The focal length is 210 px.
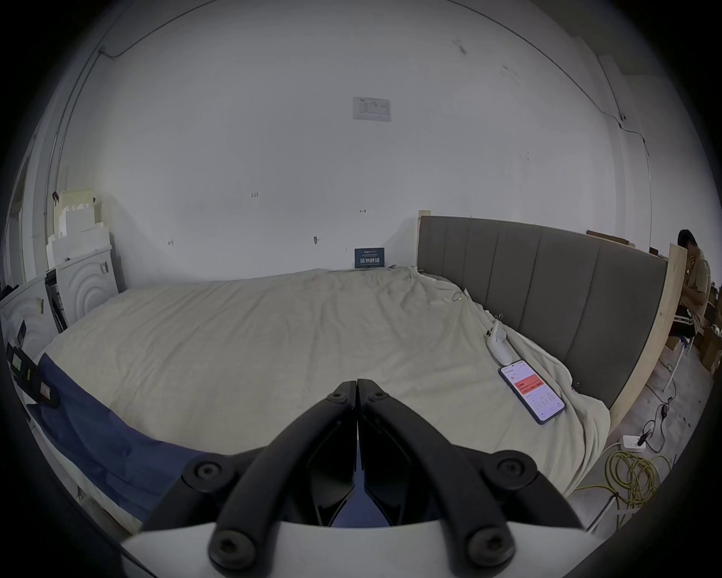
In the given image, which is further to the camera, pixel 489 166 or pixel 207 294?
pixel 489 166

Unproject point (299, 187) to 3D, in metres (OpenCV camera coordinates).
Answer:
(-0.340, -0.561, 1.063)

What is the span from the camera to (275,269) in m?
1.183

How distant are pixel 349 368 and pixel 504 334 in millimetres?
387

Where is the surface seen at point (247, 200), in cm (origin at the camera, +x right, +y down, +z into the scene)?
(-64.3, -50.0, 103.1)

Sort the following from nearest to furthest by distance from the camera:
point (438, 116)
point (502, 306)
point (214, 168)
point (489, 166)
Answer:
point (502, 306)
point (214, 168)
point (438, 116)
point (489, 166)

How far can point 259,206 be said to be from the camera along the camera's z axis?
1055 millimetres

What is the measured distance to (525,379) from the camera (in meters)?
0.336

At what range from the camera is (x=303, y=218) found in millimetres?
1123

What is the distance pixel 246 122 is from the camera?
2.835 ft

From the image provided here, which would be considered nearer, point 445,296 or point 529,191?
point 445,296

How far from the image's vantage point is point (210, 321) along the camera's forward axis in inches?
23.19

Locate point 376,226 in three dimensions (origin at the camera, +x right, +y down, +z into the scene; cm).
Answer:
(9.1, -36.6, 120.3)

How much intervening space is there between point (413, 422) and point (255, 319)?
0.654m

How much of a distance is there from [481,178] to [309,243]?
4.016ft

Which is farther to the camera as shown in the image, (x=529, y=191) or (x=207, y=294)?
(x=529, y=191)

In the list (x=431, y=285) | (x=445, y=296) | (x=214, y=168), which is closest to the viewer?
(x=445, y=296)

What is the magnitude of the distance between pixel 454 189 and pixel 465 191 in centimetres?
8.9

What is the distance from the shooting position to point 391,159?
1085mm

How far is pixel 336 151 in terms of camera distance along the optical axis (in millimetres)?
1027

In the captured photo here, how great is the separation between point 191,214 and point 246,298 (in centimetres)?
76.9

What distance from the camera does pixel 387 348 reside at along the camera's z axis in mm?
489

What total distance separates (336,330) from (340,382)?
0.630ft
